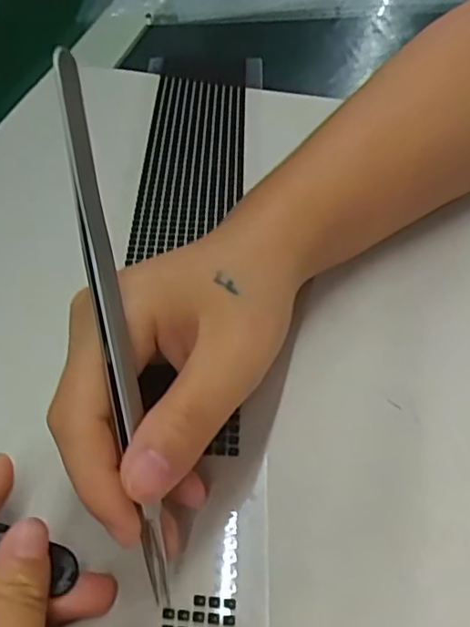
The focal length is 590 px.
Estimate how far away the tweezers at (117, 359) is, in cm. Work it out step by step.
Edges: (57, 45), (166, 607)
Physical size across the line of sight ≈ 16.0 cm
Apparent size = √((166 - 57)² + (607 - 45)²) = 572 px
Distance = focal length · physical size / apparent size = 590 · 16.0 / 572 = 16.5 cm
